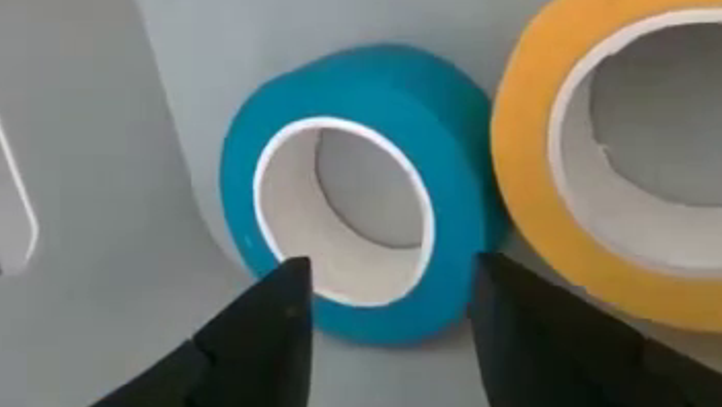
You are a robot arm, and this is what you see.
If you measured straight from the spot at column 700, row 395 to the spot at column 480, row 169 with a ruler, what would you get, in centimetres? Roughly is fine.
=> approximately 7 centimetres
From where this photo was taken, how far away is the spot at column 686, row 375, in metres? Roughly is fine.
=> approximately 0.07 metres
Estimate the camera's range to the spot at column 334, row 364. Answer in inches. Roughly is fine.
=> approximately 6 inches
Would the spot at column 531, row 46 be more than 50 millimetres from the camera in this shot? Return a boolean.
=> true
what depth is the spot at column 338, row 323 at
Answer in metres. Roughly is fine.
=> approximately 0.15 metres
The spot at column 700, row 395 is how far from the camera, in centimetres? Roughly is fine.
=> approximately 6 centimetres
